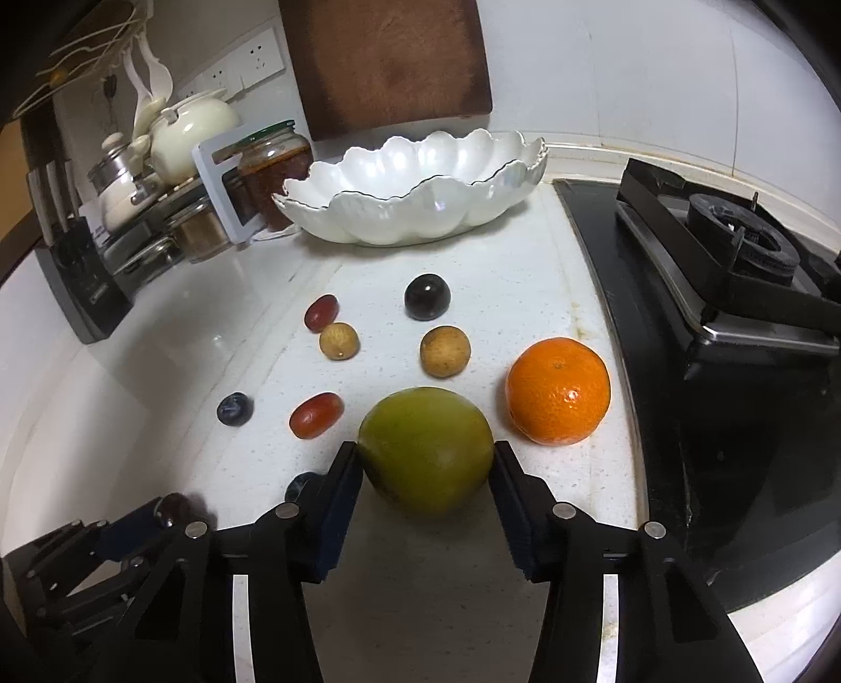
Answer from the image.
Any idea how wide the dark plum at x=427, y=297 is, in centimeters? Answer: Best guess: 3 cm.
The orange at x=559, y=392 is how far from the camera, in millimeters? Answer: I'd say 112 mm.
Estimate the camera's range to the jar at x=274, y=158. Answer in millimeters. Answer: The jar at x=274, y=158 sits about 306 mm away.
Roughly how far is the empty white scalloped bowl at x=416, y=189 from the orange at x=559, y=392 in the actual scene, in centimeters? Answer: Approximately 16 cm.
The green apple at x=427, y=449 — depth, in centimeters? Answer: Depth: 10 cm.
